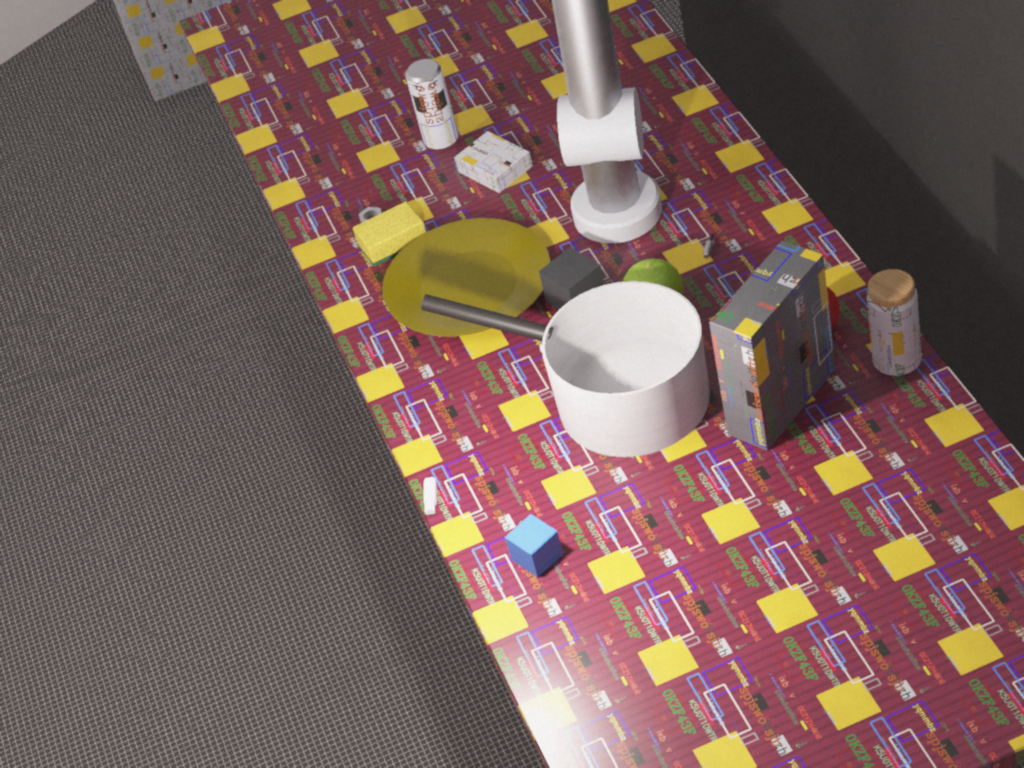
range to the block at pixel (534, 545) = 2.51 m.
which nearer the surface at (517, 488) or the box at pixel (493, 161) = The surface at (517, 488).
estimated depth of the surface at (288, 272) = 4.13 m.
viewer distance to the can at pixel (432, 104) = 3.07 m.
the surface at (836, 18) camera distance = 3.13 m.
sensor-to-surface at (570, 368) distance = 2.74 m.
